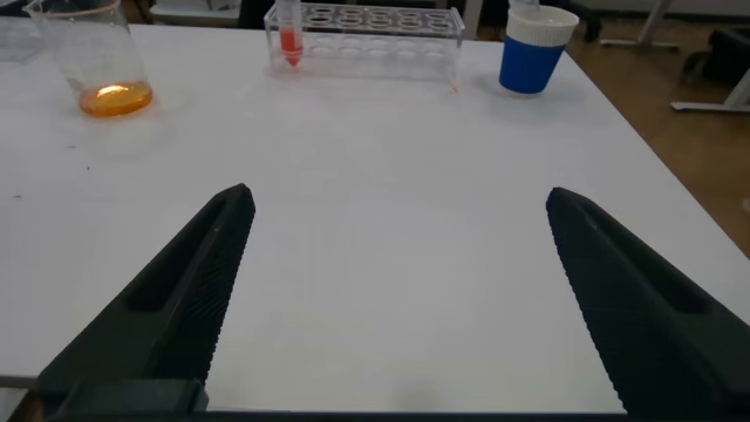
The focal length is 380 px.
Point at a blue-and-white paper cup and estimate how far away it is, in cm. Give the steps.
Location: (540, 28)
Edge pixels: (505, 45), (561, 53)
Apparent span = √((561 − 505)² + (53 − 45)²) = 57 px
Real span ≈ 6.3 cm
Depth = focal length × real span / apparent span = 380 × 6.3 / 57 = 42.0 cm
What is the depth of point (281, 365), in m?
0.227
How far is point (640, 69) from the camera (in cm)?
235.8
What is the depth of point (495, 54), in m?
0.580
